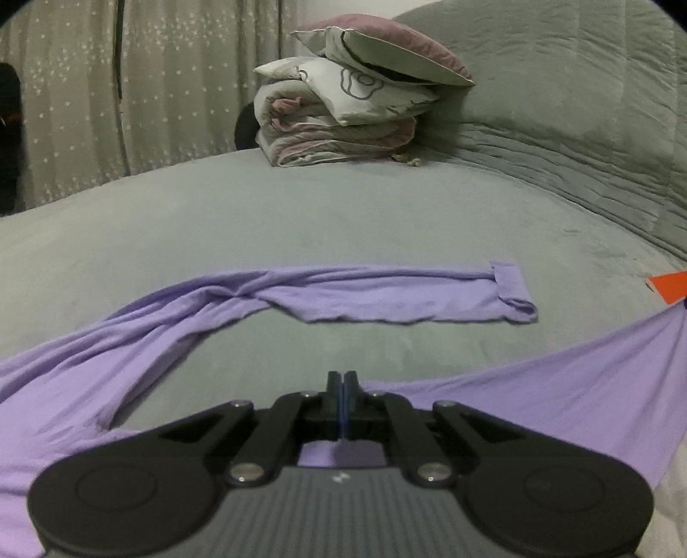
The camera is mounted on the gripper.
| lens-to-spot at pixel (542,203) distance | 51.2 cm |
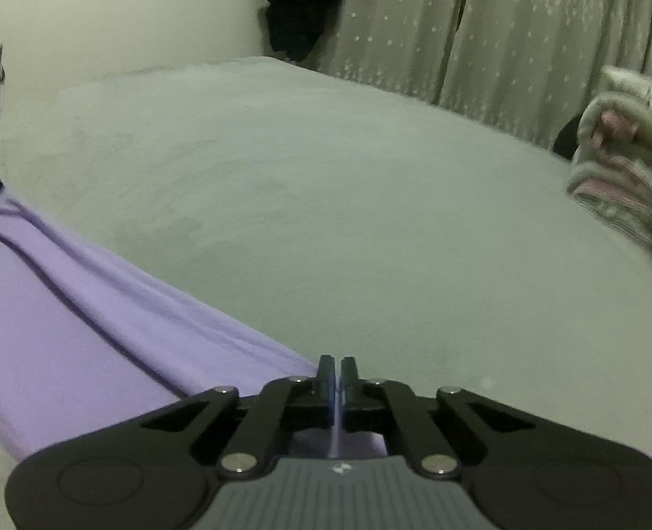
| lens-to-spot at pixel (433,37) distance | 171.5 cm |
